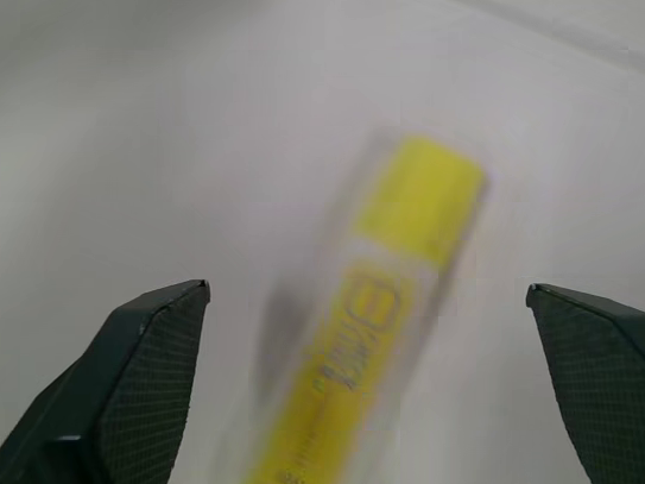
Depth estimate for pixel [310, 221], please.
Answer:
134 mm
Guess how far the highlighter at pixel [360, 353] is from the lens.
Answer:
120 mm
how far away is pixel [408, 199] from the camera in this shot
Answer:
137 mm
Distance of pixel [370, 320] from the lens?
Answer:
123 mm
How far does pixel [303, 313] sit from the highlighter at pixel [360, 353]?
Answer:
18 mm
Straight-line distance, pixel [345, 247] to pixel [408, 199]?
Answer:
24 mm
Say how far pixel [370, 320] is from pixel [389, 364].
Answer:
12 mm
